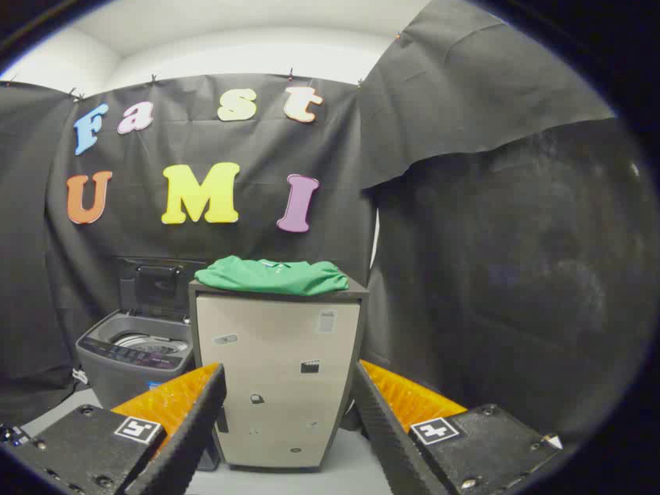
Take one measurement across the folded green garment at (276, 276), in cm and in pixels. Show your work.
Real span ≈ 35.0 cm
Edge pixels: (195, 272), (351, 280)
Apparent span = √((351 − 195)² + (280 − 272)²) = 156 px
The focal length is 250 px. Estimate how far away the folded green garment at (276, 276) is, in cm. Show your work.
Distance = focal length × real span ÷ apparent span = 250 × 35.0 ÷ 156 = 56.1 cm
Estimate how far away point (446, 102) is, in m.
0.455
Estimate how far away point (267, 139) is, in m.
1.023
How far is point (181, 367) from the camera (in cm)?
56.2
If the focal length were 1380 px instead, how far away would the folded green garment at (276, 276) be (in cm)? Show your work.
Distance = focal length × real span ÷ apparent span = 1380 × 35.0 ÷ 156 = 309.6 cm
